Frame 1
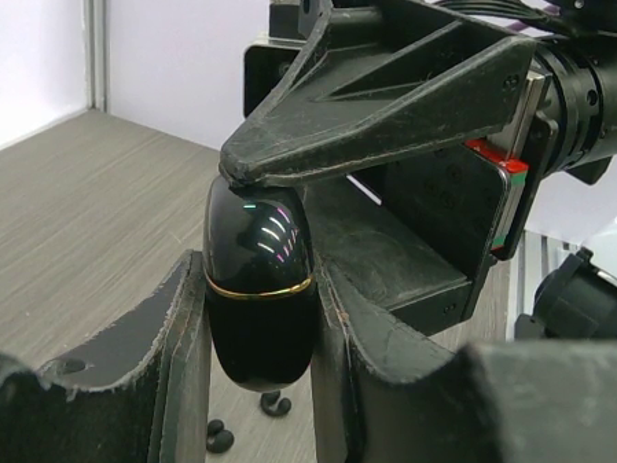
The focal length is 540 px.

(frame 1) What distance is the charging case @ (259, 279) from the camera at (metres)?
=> About 0.104 m from the camera.
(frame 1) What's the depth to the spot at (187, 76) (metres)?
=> The camera is 0.854 m from the spot at (187, 76).
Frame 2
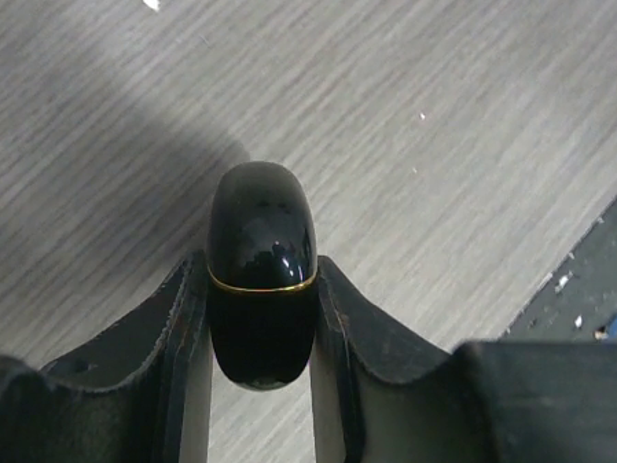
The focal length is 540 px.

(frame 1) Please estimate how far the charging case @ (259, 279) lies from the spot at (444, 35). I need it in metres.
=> Roughly 0.088 m in a straight line.
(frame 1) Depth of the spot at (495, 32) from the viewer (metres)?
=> Roughly 0.140 m.
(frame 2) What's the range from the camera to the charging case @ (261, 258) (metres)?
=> 0.107 m from the camera.
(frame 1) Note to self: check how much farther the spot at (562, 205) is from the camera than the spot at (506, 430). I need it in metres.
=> 0.734 m behind.
